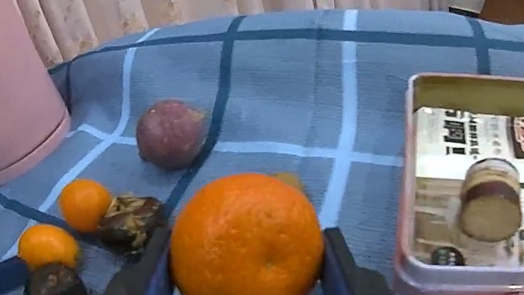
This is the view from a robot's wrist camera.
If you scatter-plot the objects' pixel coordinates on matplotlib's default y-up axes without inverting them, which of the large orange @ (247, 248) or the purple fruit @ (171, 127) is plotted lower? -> The purple fruit.
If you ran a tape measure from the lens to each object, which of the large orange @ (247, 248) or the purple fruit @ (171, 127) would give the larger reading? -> The purple fruit.
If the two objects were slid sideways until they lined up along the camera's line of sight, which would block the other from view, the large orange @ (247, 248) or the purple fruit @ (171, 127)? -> The large orange.
